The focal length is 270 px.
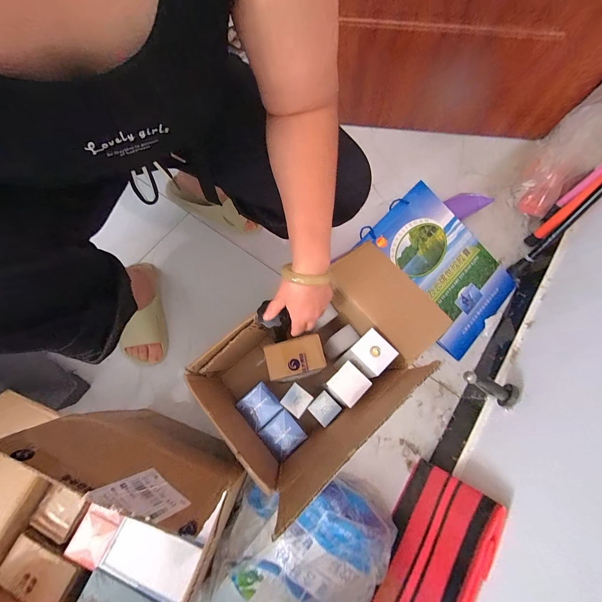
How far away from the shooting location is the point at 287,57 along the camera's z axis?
0.231m

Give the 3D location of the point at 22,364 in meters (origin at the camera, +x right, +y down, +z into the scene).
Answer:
(-0.463, 0.106, 0.441)

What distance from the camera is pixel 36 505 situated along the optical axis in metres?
0.367

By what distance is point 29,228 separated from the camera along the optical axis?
30.2 cm

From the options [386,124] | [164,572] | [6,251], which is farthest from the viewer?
[386,124]

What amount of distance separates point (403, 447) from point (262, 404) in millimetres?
301

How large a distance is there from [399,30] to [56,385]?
100.6cm

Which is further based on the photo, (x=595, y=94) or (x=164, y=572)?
(x=595, y=94)

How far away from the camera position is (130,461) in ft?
1.119

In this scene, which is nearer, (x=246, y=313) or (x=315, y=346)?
(x=315, y=346)

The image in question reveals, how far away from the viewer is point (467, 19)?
582 mm

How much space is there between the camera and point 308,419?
0.488 meters

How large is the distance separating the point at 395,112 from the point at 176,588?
1148 millimetres

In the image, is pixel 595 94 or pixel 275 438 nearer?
pixel 275 438

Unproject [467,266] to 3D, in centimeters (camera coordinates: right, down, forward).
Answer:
(39.5, -8.3, 63.0)

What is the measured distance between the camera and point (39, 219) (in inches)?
12.24

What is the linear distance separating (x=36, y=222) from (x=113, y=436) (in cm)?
28.7

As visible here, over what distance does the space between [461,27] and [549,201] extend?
1.520 feet

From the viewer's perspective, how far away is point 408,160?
3.163 ft

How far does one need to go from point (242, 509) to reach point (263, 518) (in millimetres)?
39

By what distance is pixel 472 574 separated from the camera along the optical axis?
32.2cm

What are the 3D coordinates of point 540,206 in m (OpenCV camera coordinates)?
(0.621, -0.244, 0.690)

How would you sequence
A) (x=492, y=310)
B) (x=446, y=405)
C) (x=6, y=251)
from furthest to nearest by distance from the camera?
(x=492, y=310) → (x=446, y=405) → (x=6, y=251)
